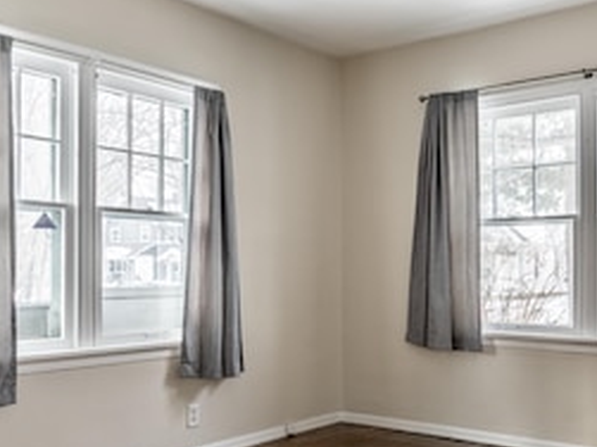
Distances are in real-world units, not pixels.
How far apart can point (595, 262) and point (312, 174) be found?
2131 mm

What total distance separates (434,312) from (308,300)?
0.97 metres

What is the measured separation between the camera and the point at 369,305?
223 inches

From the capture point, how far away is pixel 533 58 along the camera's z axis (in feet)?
16.1

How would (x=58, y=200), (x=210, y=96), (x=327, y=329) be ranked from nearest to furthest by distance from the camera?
(x=58, y=200) < (x=210, y=96) < (x=327, y=329)

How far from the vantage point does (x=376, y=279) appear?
563cm

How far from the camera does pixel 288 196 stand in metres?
5.45

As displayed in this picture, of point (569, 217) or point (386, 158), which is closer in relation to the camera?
point (569, 217)

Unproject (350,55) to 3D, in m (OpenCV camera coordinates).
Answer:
(0.42, -1.29, 5.87)

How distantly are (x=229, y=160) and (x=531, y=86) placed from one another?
202 cm

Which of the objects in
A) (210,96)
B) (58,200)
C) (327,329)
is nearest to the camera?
(58,200)

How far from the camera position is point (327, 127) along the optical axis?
578 cm

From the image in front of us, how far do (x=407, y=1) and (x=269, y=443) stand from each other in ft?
9.94

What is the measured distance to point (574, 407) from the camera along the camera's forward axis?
4.58m

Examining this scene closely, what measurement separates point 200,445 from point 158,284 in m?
1.06

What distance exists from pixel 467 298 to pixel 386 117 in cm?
152

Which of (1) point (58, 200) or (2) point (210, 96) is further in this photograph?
(2) point (210, 96)

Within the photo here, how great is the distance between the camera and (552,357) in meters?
4.70

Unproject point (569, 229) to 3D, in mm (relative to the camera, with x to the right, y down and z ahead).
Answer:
(1728, 43, 4689)

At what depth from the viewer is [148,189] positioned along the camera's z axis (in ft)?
14.8

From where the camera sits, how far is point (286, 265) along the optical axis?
5.40m

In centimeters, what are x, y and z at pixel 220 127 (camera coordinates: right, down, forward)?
(-48, -60, 480)

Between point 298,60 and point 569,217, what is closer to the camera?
point 569,217
